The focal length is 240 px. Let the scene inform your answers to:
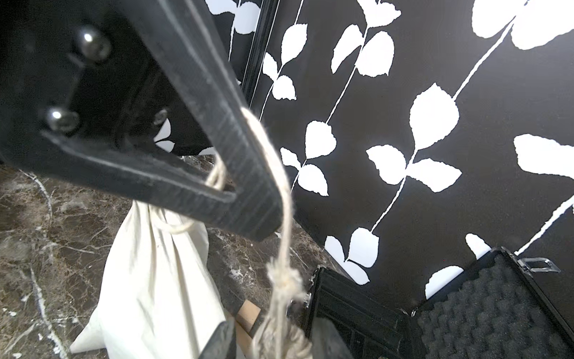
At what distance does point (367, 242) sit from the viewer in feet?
1.879

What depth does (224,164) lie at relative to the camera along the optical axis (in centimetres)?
6.7

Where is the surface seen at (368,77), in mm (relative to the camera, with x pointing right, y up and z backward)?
(172, 200, -532)

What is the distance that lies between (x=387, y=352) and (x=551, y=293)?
0.257 metres

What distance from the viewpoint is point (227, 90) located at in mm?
65

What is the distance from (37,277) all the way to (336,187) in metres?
0.579

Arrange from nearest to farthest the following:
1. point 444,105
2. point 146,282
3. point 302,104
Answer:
point 146,282 < point 444,105 < point 302,104

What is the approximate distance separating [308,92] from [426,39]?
0.878 ft

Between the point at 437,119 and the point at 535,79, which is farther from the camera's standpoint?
the point at 437,119

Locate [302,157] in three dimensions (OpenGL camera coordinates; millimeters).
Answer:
(41, 56, -676)

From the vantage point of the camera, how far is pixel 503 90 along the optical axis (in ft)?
1.298

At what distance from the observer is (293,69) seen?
0.666 m

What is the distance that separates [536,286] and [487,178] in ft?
0.520

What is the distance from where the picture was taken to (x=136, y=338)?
216mm

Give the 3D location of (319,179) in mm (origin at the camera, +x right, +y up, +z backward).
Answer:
(85, -3, -645)

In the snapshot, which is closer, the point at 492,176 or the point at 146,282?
the point at 146,282

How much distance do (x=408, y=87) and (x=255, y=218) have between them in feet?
1.665

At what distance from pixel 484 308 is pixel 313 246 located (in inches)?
12.92

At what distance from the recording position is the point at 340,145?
59.4 centimetres

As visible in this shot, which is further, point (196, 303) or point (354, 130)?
point (354, 130)

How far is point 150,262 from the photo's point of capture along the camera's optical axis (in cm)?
25.8

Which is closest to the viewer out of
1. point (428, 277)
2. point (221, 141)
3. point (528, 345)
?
point (221, 141)

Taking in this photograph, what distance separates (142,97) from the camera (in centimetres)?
7.7
